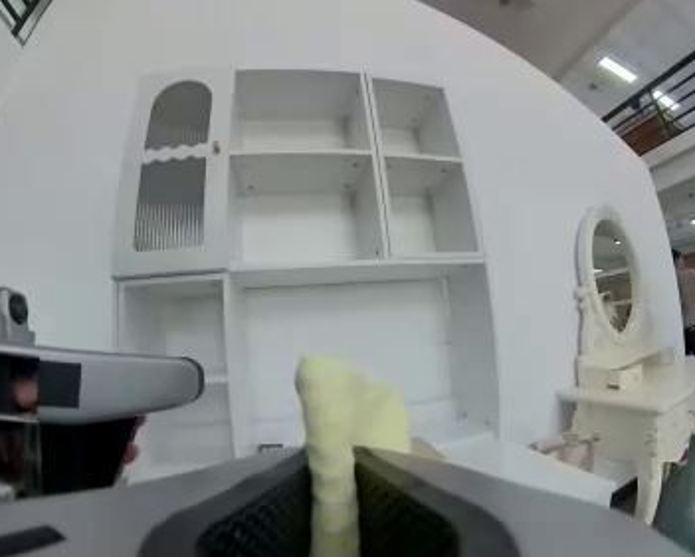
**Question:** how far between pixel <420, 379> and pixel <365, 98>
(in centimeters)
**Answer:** I get 93.7 centimeters.

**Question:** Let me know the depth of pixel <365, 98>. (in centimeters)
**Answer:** Close to 86.1 centimeters.

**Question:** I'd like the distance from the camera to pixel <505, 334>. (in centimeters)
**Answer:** 108.0 centimeters.

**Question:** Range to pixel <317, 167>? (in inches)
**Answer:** Pixel <317, 167> sits about 34.0 inches away.

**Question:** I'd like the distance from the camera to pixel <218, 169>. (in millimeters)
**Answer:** Roughly 715 millimeters.

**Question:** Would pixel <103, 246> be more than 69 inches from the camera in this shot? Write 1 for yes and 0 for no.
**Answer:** 0

